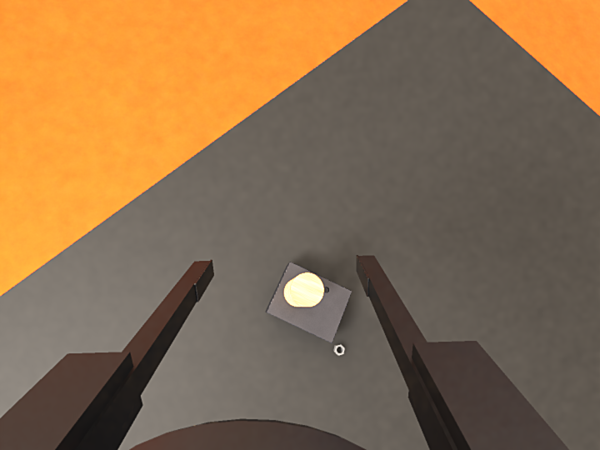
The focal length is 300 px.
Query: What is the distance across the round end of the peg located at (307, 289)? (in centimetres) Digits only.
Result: 3
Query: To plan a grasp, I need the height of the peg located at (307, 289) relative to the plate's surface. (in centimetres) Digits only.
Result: 5
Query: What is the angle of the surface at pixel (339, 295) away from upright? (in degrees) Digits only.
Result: 90
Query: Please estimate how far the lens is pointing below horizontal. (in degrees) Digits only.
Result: 73
